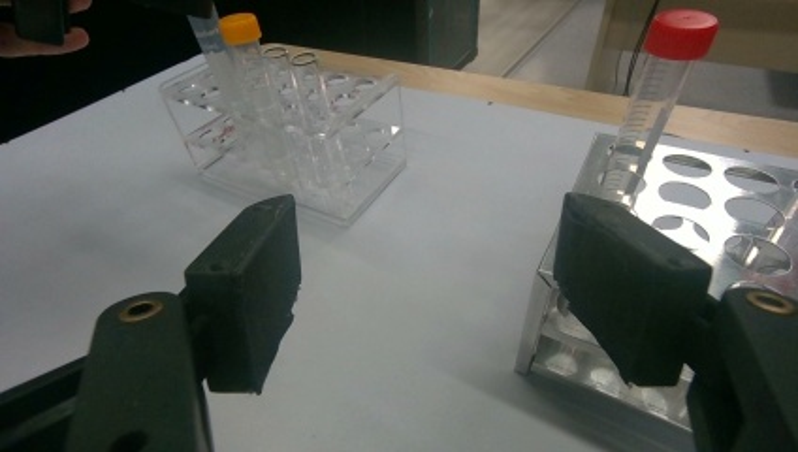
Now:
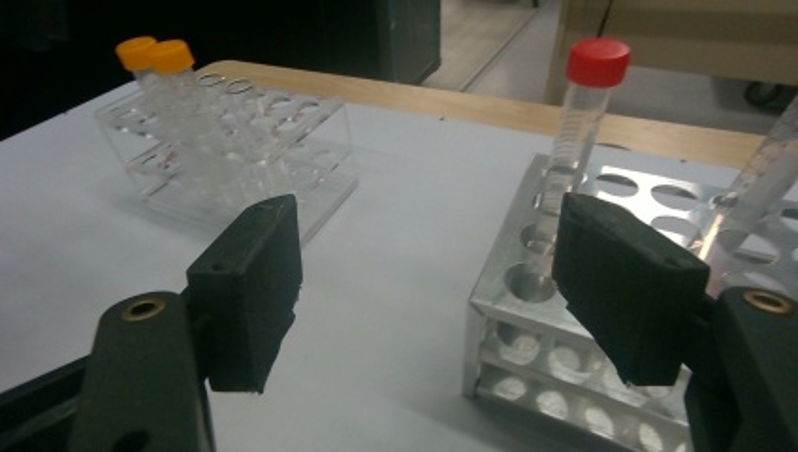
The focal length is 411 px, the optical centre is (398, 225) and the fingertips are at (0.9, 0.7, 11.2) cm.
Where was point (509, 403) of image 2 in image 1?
[563, 381]
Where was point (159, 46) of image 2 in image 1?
[228, 18]
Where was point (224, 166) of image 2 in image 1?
[279, 141]
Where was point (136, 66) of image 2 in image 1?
[205, 38]
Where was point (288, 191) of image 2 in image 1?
[341, 168]
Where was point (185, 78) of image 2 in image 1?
[250, 51]
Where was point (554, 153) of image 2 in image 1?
[622, 132]
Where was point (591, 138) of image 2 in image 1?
[664, 116]
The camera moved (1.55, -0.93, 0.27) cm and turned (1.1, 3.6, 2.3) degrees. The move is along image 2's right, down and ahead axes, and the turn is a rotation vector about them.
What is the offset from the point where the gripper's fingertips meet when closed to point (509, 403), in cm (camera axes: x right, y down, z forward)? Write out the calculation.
Match in image 1: (563, 381)
Lens distortion: small
With the camera's turn undone = (563, 381) rotated by (-1.1, -3.6, -2.3) degrees = (541, 380)
Disparity in x = 541 - 509 = 32 px
Pixels from centre = 541 - 398 = 143 px
Depth = (focal length * move right - pixels from centre * move ahead) / disparity = (411 * 1.55 - 143 * 0.27) / 32 = (637.05 - 38.61) / 32 = 598.44 / 32 = 18.7 cm
Right of the camera = (x - centre x) * depth / focal length = (509 - 398) * 18.7 / 411 = 5.1 cm
Down from the camera = (y - centre y) * depth / focal length = (403 - 225) * 18.7 / 411 = 8.1 cm
Offset = (right, down, depth) - fingertips = (5.1, 8.1, 18.7) - (0.9, 0.7, 11.2) = (4.2, 7.4, 7.5) cm
Is that point where the fingertips would close? no
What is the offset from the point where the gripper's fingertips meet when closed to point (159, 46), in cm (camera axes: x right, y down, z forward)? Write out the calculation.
Match in image 1: (228, 18)
Lens distortion: small
With the camera's turn undone = (228, 18) rotated by (-1.1, -3.6, -2.3) degrees = (190, 30)
Disparity in x = 190 - 159 = 31 px
Pixels from centre = 190 - 398 = -208 px
Depth = (focal length * move right - pixels from centre * move ahead) / disparity = (411 * 1.55 - (-208) * 0.27) / 31 = (637.05 - (-56.16)) / 31 = 693.21 / 31 = 22.4 cm
Right of the camera: about -13.2 cm
Down from the camera: about -9.9 cm
Offset = (right, down, depth) - fingertips = (-13.2, -9.9, 22.4) - (0.9, 0.7, 11.2) = (-14.1, -10.6, 11.2) cm
Is that point where the fingertips would close? no
